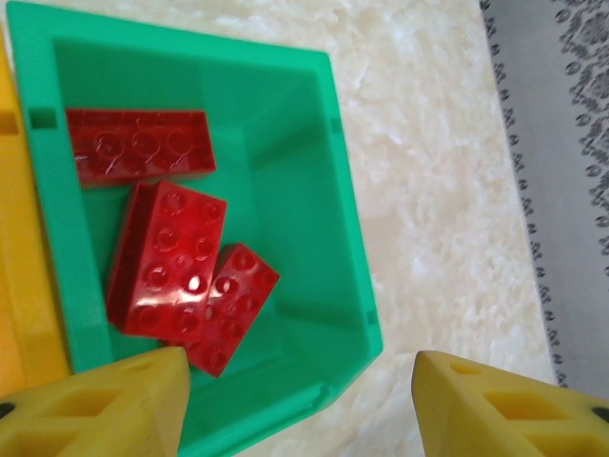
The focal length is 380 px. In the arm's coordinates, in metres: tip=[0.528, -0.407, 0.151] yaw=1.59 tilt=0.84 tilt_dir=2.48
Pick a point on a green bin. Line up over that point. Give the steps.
Green bin: at (286, 204)
Spot straight below the gripper: (191, 336)
Offset right in the image ~ 0.050 m
Offset up in the image ~ 0.066 m
Image right, in the arm's axes = (cos(yaw), sin(yaw)) = (cos(1.59), sin(1.59)) = (-0.019, 1.000)
Image up, in the arm's axes = (-sin(yaw), cos(yaw)) = (-1.000, -0.019)
Move = offset right * image right + offset up * image up = 0.050 * (-0.019, 1.000) + 0.066 * (-1.000, -0.019) = (-0.067, 0.049) m
Goal = tip + move = (0.528, -0.407) + (-0.067, 0.049) = (0.461, -0.358) m
Length of the move = sqrt((-0.067)**2 + 0.049**2) = 0.083 m
Already lined up (within 0.02 m)? 0.083 >= 0.02, so no
